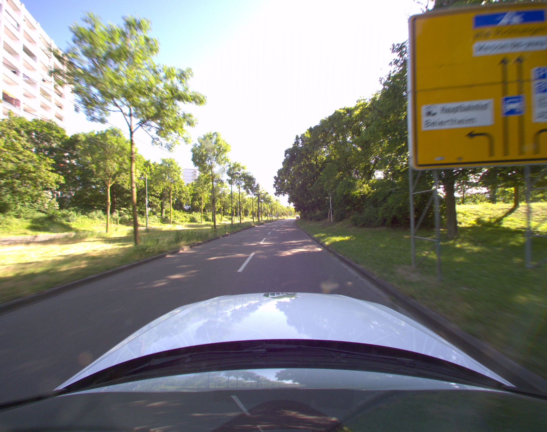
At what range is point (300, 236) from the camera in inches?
614

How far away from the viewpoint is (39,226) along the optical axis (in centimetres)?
2096

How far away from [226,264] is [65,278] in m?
3.72

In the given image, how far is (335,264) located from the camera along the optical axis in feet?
21.2

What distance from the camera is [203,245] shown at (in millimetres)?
11365

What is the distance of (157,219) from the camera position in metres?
40.8

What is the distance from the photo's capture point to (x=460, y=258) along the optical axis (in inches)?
205

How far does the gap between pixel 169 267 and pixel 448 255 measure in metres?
8.20

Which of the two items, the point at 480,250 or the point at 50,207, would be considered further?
the point at 50,207

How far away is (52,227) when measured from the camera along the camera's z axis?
72.7 ft

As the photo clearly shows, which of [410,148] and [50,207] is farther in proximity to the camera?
[50,207]

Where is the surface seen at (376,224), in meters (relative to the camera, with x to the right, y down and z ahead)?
(6.41, 0.61, 13.26)

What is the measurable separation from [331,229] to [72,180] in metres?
34.7

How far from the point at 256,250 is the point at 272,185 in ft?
112

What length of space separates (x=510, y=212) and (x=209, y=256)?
2012 centimetres

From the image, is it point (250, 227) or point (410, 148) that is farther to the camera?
point (250, 227)

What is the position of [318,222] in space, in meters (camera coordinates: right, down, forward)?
(4.79, 0.85, 23.92)

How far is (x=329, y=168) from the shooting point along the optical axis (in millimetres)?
19470

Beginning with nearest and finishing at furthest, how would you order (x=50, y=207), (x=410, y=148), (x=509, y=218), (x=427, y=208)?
(x=410, y=148)
(x=427, y=208)
(x=509, y=218)
(x=50, y=207)

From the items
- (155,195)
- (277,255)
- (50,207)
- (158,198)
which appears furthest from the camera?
(158,198)

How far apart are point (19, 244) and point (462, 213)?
27828 mm

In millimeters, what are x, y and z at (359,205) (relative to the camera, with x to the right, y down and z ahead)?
(6892, -735, 17087)

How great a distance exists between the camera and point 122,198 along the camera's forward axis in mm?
31574
